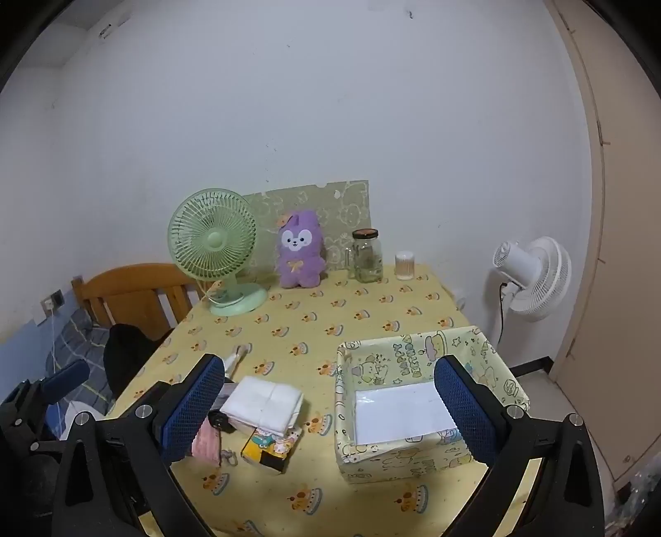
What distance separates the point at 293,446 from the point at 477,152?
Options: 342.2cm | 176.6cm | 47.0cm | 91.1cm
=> 91.1cm
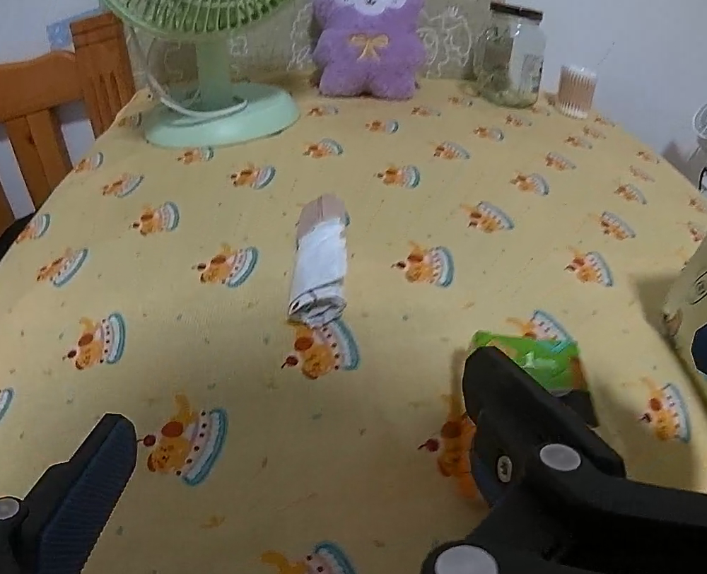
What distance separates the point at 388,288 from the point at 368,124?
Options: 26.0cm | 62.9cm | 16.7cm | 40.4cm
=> 26.0cm
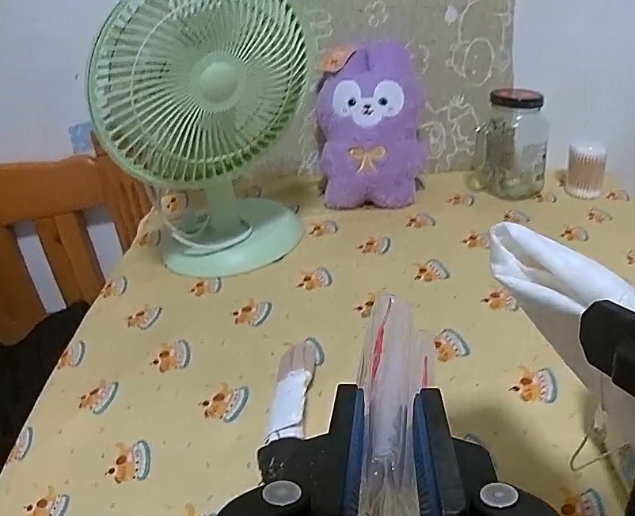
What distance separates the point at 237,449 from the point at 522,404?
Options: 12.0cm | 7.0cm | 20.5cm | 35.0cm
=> 20.5cm
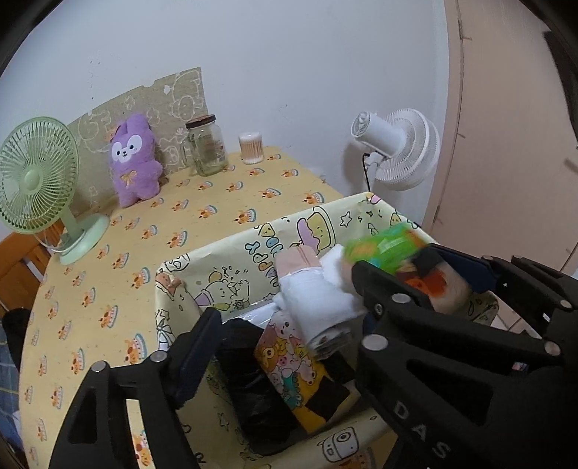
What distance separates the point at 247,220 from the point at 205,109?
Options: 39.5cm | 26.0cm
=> 39.5cm
